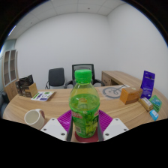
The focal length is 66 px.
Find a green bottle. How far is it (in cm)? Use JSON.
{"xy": [85, 105], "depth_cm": 9.7}
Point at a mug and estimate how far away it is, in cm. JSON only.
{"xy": [34, 117], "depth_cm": 16.3}
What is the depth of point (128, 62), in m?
0.967
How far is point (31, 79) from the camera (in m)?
0.377
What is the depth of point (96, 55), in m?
1.469
